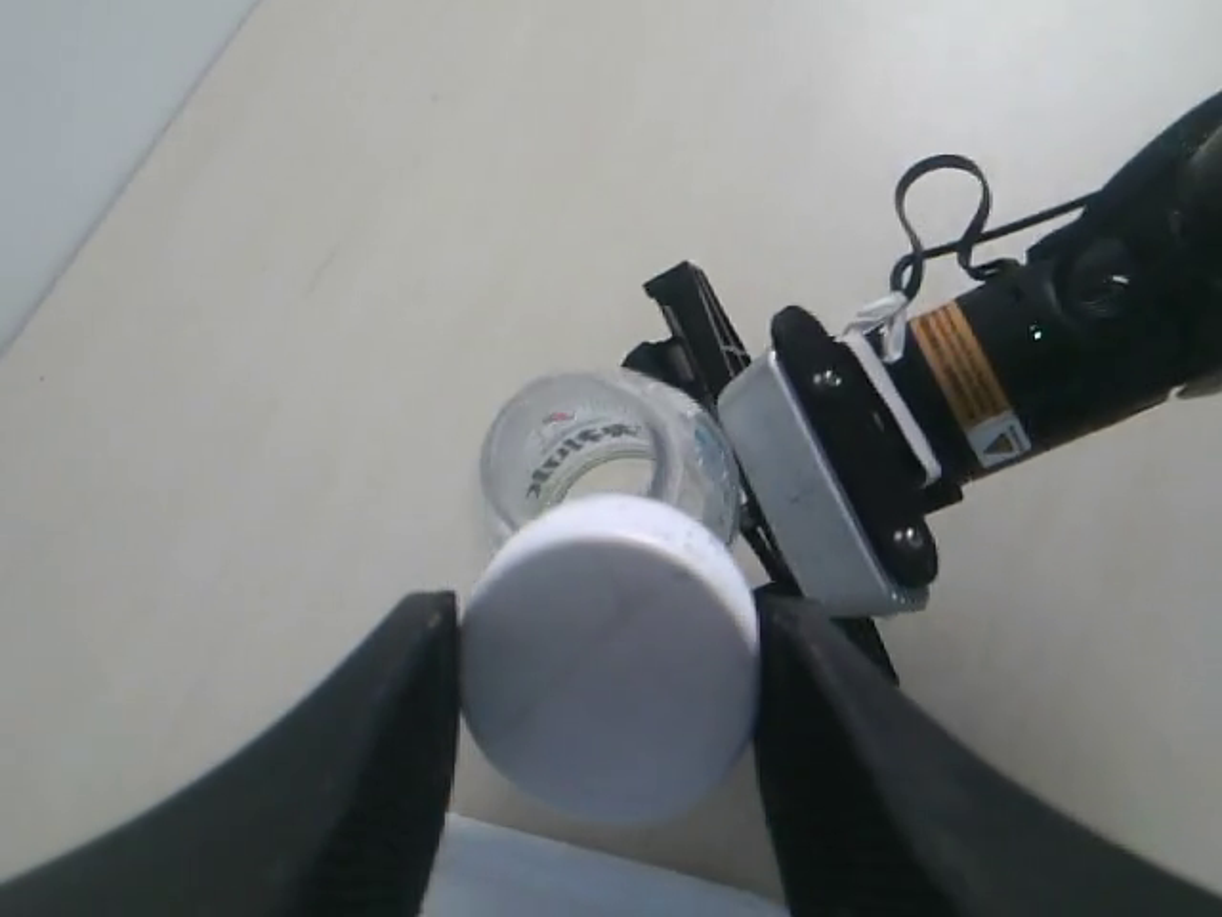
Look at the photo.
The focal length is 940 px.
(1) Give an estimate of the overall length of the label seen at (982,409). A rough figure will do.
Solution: 5 cm
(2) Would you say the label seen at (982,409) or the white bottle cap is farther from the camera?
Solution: the label
